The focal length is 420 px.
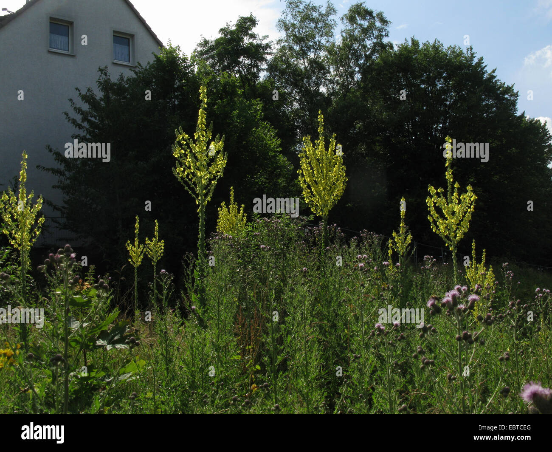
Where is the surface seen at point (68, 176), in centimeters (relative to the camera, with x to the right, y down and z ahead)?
(-758, -179, 1525)

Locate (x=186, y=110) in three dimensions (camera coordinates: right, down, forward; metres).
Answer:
(-3.95, -5.11, 18.42)

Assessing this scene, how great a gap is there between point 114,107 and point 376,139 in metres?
17.3

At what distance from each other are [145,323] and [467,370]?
5.12 metres

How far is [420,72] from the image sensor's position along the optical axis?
84.8 feet

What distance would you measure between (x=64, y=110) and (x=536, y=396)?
20694 mm

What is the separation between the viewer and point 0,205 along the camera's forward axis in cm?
590

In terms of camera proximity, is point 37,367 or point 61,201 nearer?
point 37,367

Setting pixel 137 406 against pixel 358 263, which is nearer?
pixel 137 406

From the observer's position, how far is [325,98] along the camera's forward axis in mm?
27656

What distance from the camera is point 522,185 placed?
2541 centimetres

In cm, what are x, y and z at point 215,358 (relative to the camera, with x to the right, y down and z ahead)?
(-53, 116, 365)

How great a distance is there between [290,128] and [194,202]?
13.3 meters

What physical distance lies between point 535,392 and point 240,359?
273cm

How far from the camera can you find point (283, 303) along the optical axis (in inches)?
182

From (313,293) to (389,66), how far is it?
24.9 meters

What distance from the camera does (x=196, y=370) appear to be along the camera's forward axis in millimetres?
3449

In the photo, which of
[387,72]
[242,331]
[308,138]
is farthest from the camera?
[387,72]

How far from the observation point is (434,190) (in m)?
6.05

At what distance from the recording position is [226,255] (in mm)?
5090

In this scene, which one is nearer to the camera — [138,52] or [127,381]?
[127,381]

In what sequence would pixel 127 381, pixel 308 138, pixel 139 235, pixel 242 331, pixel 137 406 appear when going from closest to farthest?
pixel 137 406 → pixel 127 381 → pixel 242 331 → pixel 308 138 → pixel 139 235

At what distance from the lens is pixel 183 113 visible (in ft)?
60.2
